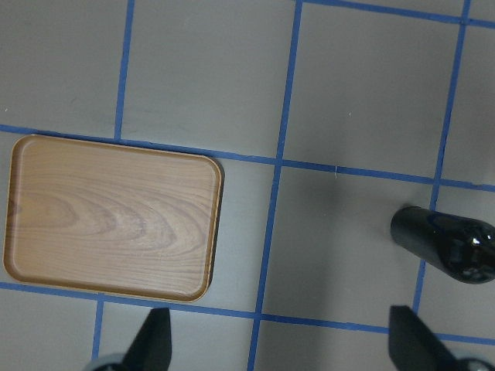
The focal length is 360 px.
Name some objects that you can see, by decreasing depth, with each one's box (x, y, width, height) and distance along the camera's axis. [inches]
- brown wooden tray: [3, 135, 219, 166], 21.1 in
- black bottle: [391, 206, 104, 78], 15.0 in

